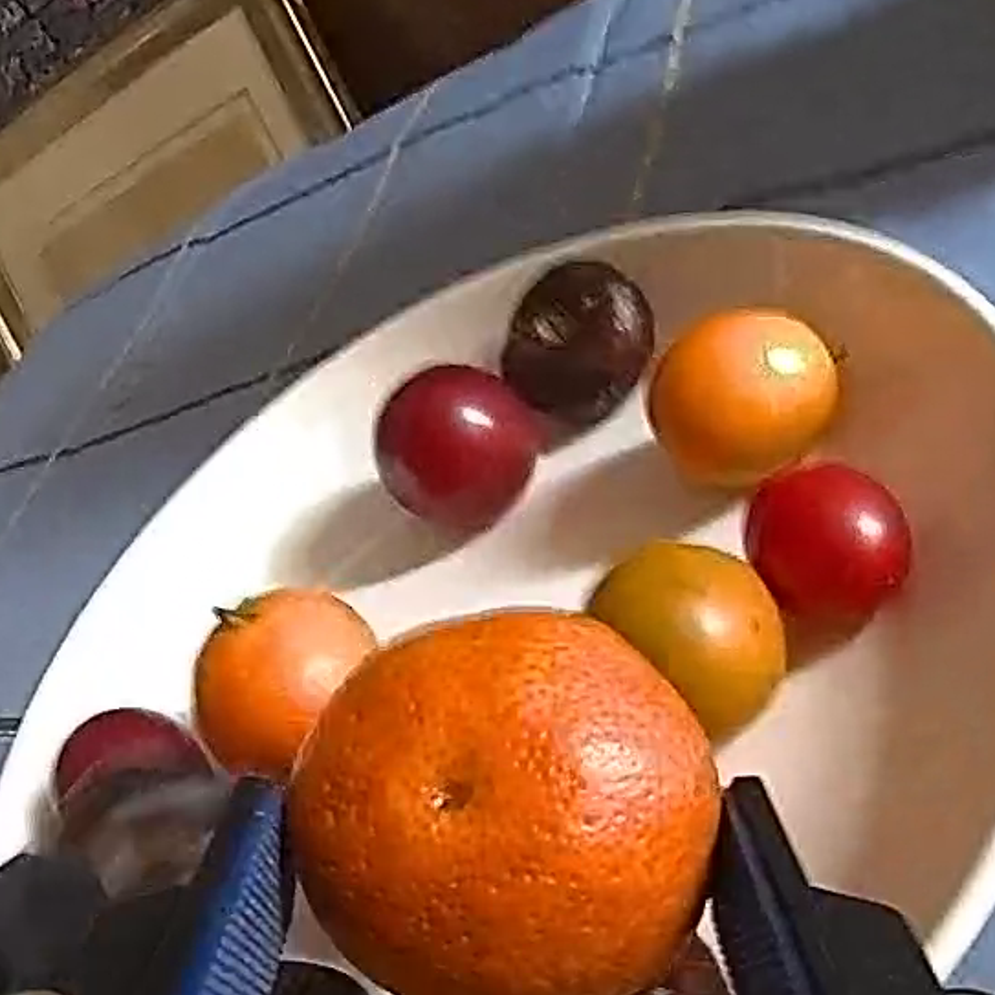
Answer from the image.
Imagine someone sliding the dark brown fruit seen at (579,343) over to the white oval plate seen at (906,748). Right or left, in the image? right
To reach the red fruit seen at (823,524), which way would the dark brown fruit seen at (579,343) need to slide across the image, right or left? right
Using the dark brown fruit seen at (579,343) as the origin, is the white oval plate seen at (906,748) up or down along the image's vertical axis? down
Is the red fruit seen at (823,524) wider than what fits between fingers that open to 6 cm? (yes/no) no
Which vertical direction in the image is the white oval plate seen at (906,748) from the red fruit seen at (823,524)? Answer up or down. down
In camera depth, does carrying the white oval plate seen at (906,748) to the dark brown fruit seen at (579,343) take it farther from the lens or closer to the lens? farther
